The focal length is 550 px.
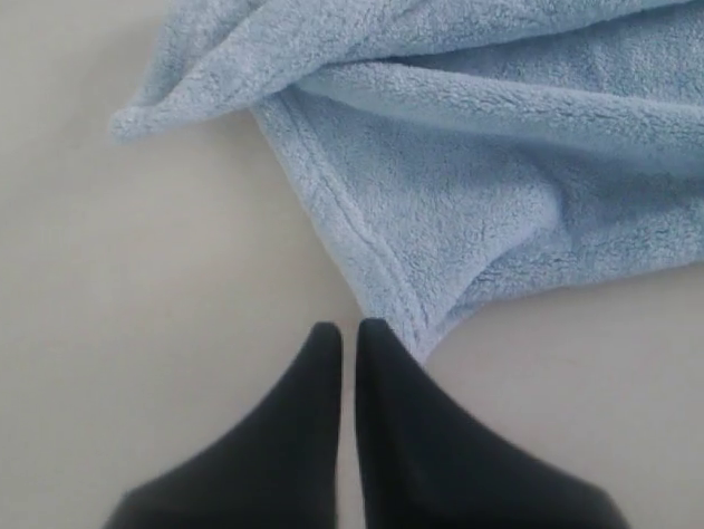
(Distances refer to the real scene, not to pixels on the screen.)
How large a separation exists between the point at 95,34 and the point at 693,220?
303 mm

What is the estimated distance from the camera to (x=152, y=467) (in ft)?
0.958

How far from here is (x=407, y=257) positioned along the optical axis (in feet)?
0.825

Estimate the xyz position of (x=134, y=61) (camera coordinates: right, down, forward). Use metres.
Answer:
(-0.114, -0.106, 0.285)

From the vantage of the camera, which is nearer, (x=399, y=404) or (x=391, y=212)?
(x=399, y=404)

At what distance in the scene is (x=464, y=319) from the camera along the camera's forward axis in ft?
0.833

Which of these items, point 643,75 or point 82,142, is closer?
point 643,75

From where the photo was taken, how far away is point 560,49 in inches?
9.60

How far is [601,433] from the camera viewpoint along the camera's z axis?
24.9 centimetres

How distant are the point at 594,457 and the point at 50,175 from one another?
30.5 centimetres

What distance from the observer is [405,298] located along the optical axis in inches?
9.27

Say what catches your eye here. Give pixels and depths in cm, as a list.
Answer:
- stitched hem [362,237]: 25.6 cm

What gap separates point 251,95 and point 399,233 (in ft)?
0.299

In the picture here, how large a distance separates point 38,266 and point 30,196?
0.038 m

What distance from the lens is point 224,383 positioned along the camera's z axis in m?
0.282

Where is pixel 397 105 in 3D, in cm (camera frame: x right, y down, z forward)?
(2.0, -7.1, 24.2)

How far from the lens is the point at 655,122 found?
21.8 centimetres
